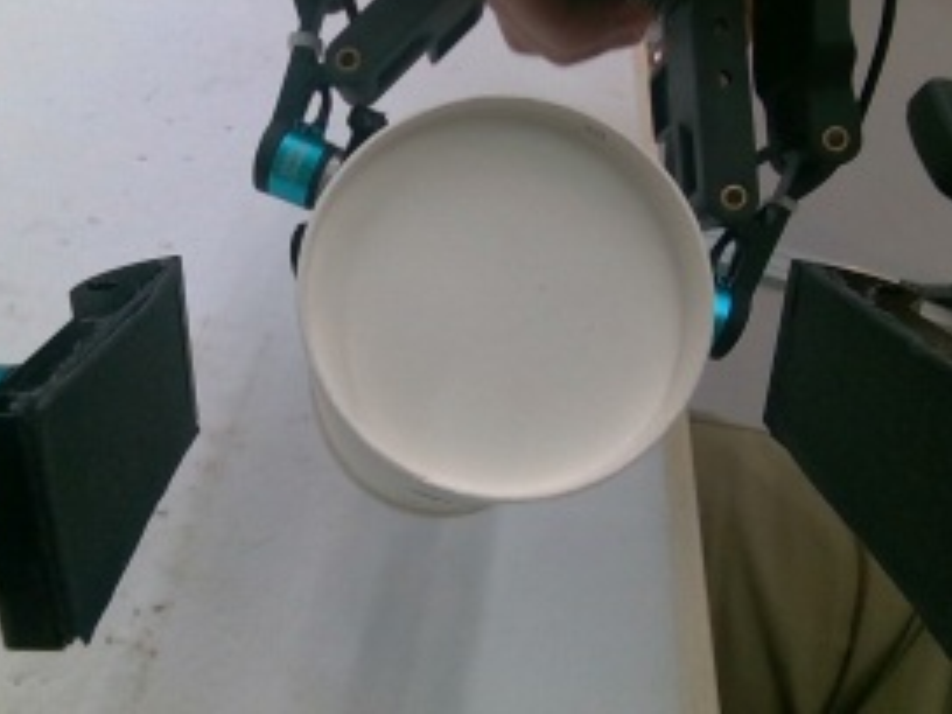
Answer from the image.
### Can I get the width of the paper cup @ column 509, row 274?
Just about 6.3 centimeters.

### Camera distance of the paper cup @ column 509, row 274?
Around 11.7 centimeters.

